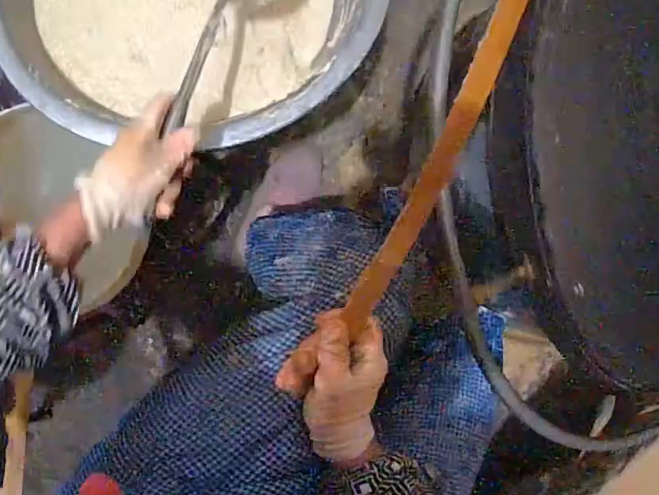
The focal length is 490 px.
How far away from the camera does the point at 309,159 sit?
909 millimetres

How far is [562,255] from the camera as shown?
0.458 m

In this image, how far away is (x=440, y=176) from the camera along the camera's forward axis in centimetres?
35.5

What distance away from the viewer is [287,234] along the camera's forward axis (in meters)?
0.607

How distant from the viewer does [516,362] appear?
3.434 feet

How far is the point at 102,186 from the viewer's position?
0.353m

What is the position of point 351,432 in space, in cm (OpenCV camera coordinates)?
(2.2, 15.9, 39.4)

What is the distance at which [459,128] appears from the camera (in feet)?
1.125

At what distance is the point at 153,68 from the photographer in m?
0.581

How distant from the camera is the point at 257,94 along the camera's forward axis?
1.983 ft
